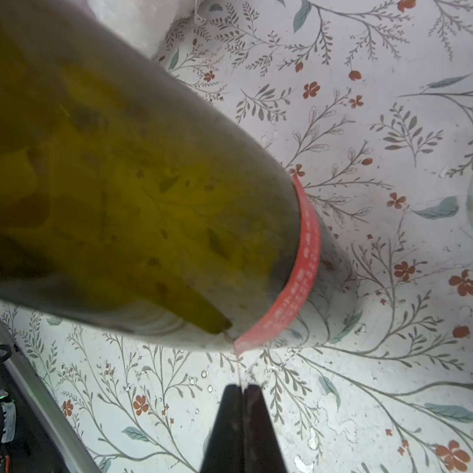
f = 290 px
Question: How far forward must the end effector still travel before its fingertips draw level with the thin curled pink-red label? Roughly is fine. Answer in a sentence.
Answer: In the pointing direction, the distance still to close between the jaws and the thin curled pink-red label is 0.02 m.

